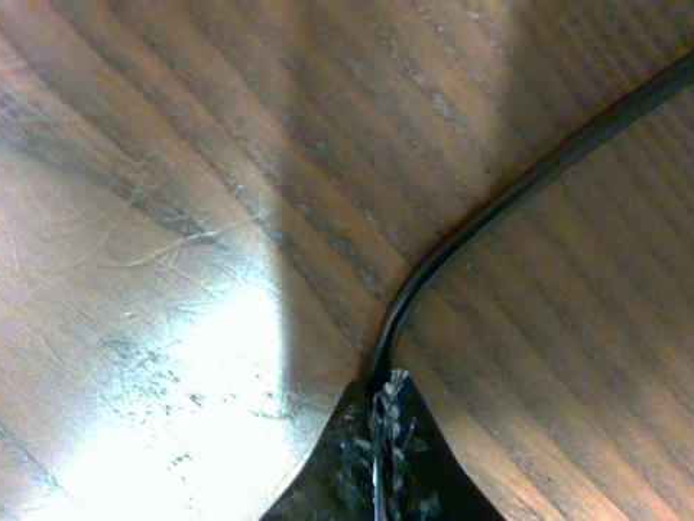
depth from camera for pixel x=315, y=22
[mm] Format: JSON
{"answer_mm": 76}
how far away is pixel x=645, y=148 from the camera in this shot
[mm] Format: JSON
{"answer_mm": 78}
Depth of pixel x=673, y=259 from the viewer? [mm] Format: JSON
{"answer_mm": 83}
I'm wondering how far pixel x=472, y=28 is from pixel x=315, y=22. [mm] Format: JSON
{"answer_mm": 25}
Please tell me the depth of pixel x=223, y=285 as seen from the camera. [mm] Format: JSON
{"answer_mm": 91}
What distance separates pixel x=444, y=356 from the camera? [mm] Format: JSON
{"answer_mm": 92}
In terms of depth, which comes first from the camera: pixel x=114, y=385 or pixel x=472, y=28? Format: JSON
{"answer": "pixel x=472, y=28"}
